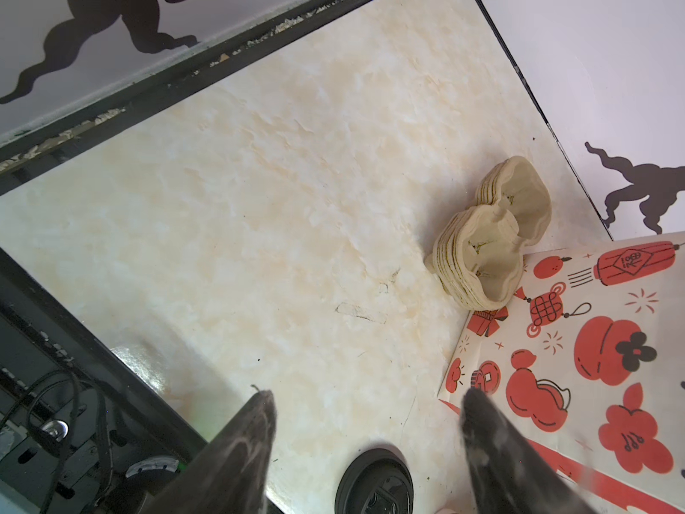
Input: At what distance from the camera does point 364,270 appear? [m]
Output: 0.355 metres.
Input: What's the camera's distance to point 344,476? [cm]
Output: 31.9 centimetres.
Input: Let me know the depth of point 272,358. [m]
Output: 0.309 metres.
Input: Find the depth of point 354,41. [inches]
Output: 15.0 inches.
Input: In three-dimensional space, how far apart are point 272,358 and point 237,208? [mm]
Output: 151 millimetres.
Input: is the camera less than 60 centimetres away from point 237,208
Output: Yes.
